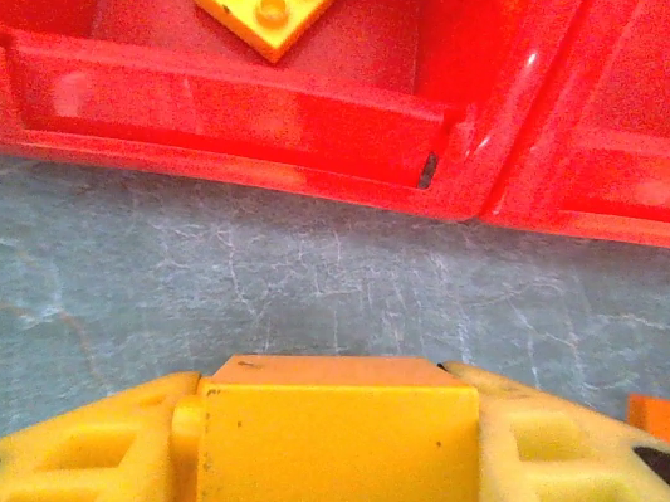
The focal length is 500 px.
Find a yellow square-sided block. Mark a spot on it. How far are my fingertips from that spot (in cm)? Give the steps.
Where the fingertips would meet: at (328, 394), depth ≈ 9.4 cm
Yellow square-sided block: at (307, 433), depth ≈ 6.5 cm
Forward = object depth - fingertip depth = 6.5 - 9.4 = -2.9 cm
Right of the fingertips ≈ -0.3 cm
Down from the fingertips ≈ -0.5 cm
Distance = √(forward² + right² + down²) = √((-2.9)² + (-0.3)² + (-0.5)²) = 3.0 cm
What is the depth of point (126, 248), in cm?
13.6
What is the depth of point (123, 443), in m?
0.069
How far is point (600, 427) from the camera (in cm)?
6.8
